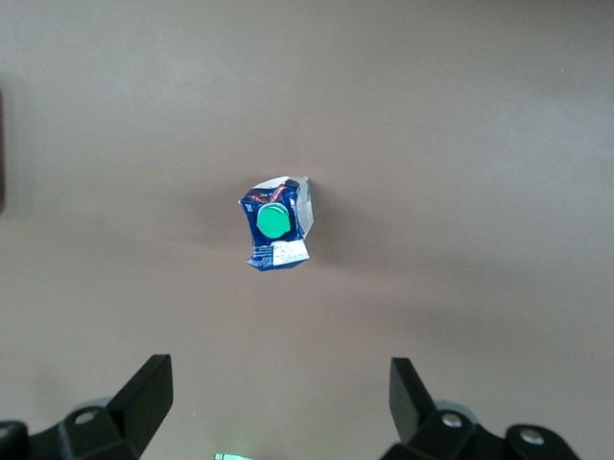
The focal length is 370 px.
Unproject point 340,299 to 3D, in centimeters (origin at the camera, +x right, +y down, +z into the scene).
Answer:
(4.8, 10.8, 58.8)

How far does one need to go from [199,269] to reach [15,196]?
0.30m

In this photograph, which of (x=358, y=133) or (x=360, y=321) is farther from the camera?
(x=360, y=321)

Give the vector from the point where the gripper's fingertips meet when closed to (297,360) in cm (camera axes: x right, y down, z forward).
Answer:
(-0.8, 15.5, 45.0)

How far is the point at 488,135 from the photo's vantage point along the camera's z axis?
0.53m

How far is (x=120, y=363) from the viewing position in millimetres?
628

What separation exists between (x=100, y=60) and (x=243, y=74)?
0.21 metres

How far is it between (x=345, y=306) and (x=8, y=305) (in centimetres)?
56.0

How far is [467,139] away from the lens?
528mm

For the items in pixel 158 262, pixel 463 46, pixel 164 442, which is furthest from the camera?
pixel 164 442

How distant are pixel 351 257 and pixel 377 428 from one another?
0.31 metres

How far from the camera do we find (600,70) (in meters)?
0.50

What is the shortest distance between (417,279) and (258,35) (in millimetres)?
424

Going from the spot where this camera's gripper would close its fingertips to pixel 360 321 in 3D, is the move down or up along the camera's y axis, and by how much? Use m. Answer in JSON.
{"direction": "down", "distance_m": 0.084}

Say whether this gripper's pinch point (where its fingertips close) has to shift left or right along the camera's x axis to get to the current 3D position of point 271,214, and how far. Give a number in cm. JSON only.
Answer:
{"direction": "left", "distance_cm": 2.6}

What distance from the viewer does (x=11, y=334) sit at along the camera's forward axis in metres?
0.62

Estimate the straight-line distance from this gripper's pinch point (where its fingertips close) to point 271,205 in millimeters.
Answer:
218

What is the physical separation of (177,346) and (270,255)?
345mm

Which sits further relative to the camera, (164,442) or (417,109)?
(164,442)

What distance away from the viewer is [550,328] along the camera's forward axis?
1.918 feet

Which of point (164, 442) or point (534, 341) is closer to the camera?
point (534, 341)

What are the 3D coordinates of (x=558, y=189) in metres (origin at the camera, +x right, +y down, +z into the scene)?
(0.364, -0.062, 0.538)

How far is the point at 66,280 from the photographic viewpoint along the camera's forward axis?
0.60 metres

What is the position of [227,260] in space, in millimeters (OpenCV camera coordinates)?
(-128, 45, 581)

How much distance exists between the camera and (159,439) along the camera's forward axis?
66.0 cm

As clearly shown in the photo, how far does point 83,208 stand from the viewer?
0.57 m

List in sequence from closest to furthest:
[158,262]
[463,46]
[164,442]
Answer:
[463,46], [158,262], [164,442]
